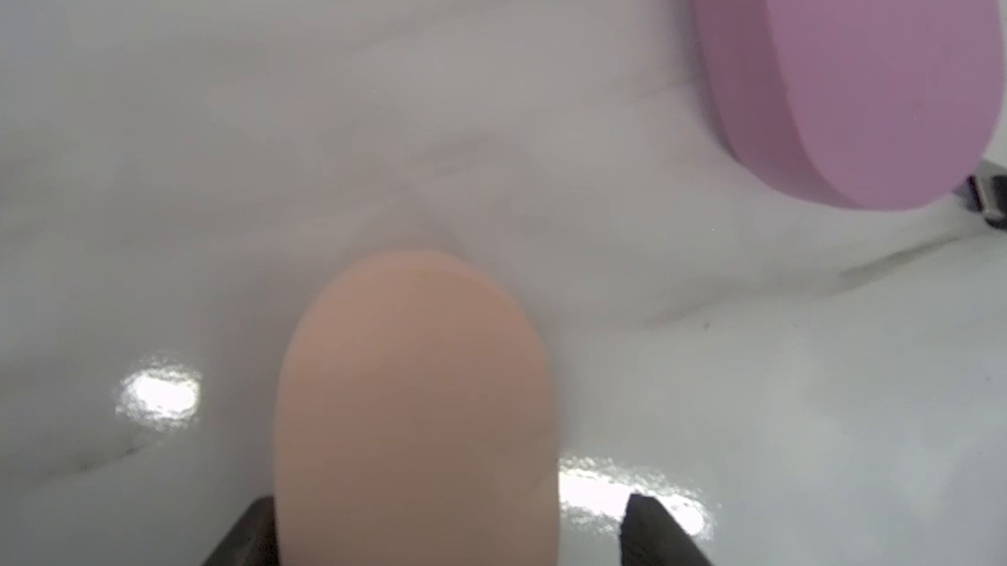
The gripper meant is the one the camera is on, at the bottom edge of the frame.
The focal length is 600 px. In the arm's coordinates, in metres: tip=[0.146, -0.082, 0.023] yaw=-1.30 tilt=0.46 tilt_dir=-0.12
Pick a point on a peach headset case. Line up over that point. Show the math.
Peach headset case: at (417, 487)
Going straight down, the gripper lands at: (459, 534)
Error right in the picture ~ -0.008 m
Error up in the picture ~ 0.013 m
Picture right, in the arm's axes = (cos(yaw), sin(yaw)) = (cos(-1.30), sin(-1.30)) = (0.267, -0.964)
Picture up, in the arm's axes = (-sin(yaw), cos(yaw)) = (0.964, 0.267)
Move = error right * picture right + error up * picture up = -0.008 * (0.267, -0.964) + 0.013 * (0.964, 0.267) = (0.010, 0.011) m
Target = tip + move = (0.146, -0.082) + (0.010, 0.011) = (0.156, -0.071) m
Distance to move = sqrt(0.010**2 + 0.011**2) = 0.015 m
Lined up before moving (within 0.02 m)? 0.015 < 0.02, so yes
